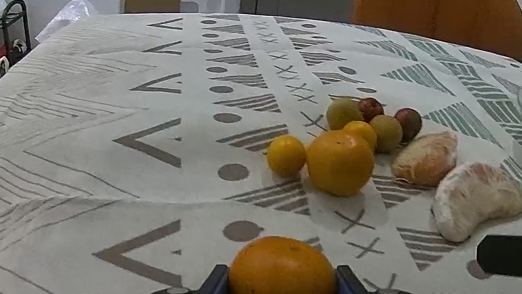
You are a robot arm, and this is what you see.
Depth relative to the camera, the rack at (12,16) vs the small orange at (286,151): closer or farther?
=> farther
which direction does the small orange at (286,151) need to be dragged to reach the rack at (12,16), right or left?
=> left
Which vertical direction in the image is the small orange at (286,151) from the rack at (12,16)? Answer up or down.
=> down
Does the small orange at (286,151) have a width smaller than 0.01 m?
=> no
